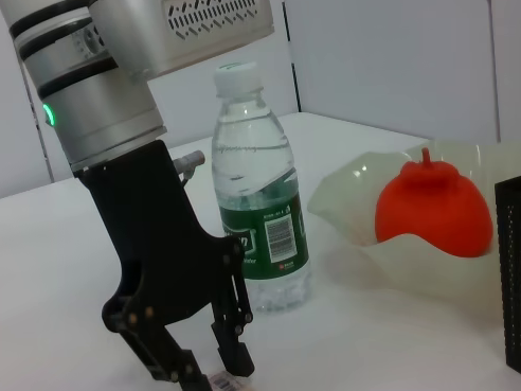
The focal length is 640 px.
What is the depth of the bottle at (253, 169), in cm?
45.3
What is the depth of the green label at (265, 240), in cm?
46.6
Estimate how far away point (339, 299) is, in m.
0.465
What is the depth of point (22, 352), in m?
0.469
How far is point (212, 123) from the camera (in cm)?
98.6
